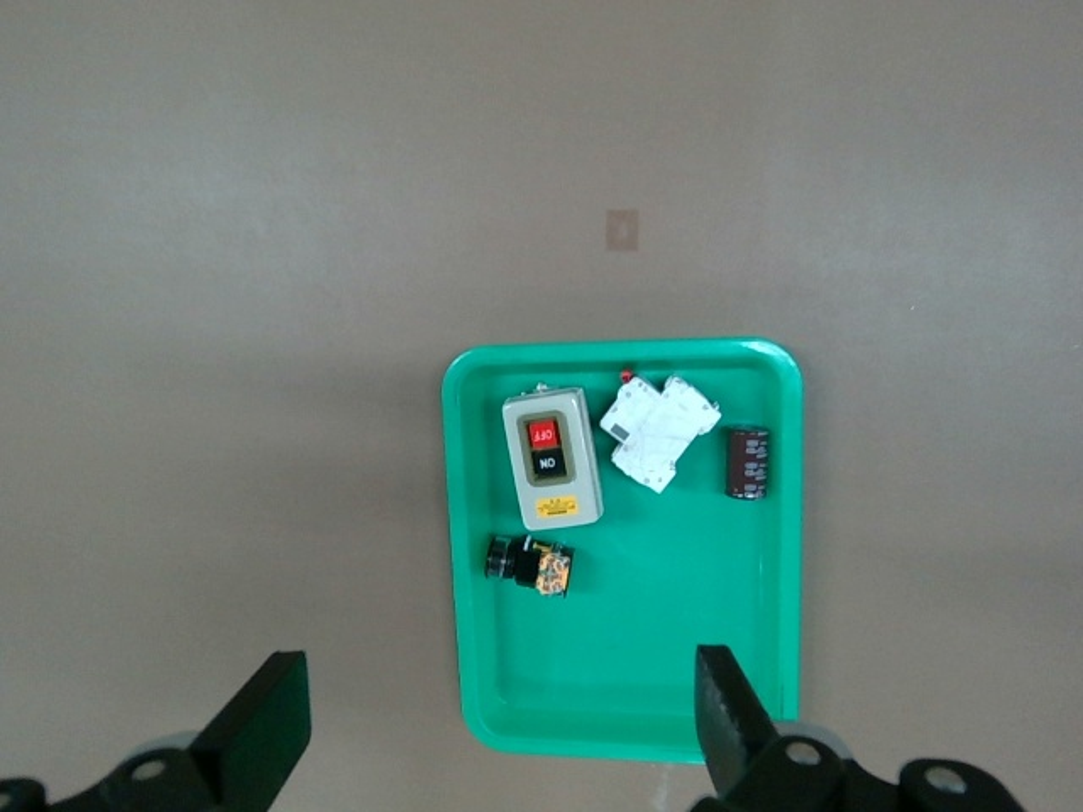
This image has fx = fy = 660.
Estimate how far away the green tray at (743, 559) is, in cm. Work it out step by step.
True span ≈ 33.5 cm
Edges: (622, 342), (622, 758)
Span in pixels = 758 - 342 = 416 px
Distance = focal length * true span / span in pixels = 660 * 33.5 / 416 = 53.1 cm
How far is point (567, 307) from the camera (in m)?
0.493
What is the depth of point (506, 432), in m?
0.468
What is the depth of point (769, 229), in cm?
46.2
